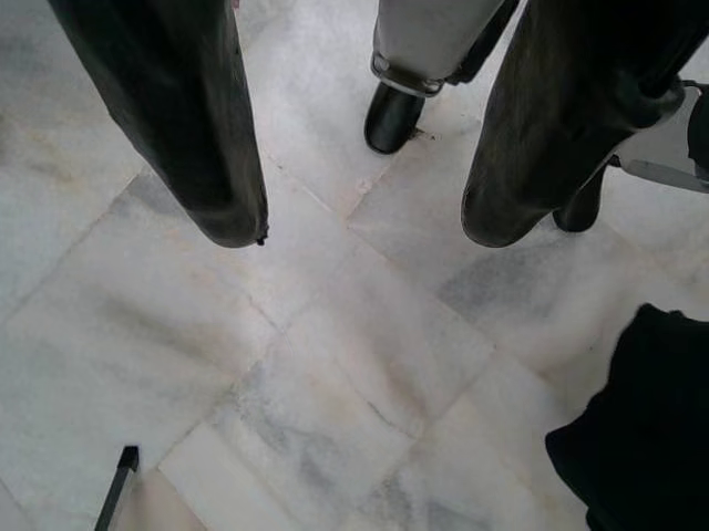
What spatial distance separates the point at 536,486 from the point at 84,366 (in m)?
0.735

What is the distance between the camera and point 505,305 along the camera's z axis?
66.8 cm

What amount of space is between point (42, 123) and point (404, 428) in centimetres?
71.5

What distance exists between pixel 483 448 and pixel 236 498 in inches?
15.74

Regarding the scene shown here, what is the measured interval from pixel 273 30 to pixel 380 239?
1.111ft

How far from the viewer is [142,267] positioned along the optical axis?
66.5 centimetres

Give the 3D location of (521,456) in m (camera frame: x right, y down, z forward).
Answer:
(0.259, 0.289, 0.693)

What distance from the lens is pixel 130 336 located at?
67.5 centimetres

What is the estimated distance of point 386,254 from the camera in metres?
0.661

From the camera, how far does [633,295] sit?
0.665 metres

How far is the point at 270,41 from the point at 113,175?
0.305 m

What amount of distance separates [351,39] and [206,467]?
687mm

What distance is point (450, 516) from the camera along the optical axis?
0.704 metres

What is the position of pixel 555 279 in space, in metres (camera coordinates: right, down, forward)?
(0.299, 0.009, 0.662)

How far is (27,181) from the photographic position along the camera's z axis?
0.655 metres

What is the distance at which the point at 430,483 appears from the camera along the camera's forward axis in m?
0.698

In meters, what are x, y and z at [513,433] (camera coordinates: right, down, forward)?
(0.245, 0.250, 0.688)

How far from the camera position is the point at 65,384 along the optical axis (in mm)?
682
